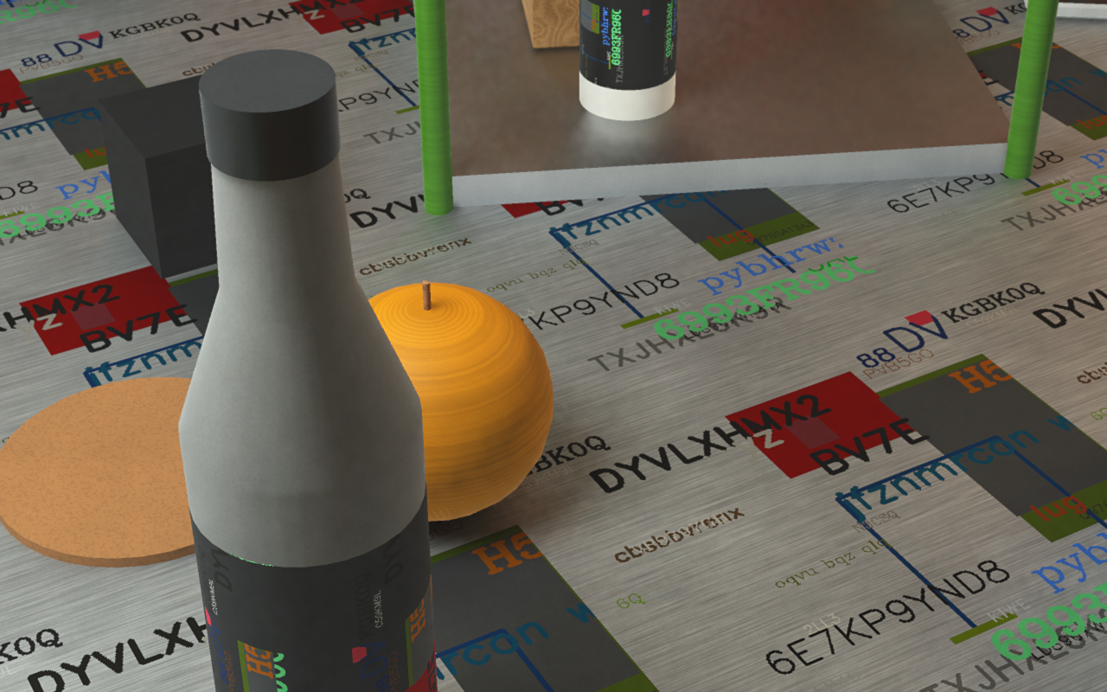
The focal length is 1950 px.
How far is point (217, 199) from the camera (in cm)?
44.0
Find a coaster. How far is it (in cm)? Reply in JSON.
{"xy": [101, 477], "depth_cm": 67.8}
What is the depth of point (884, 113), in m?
0.868
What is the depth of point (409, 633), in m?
0.504
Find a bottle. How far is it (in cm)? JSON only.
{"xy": [300, 413], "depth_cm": 45.5}
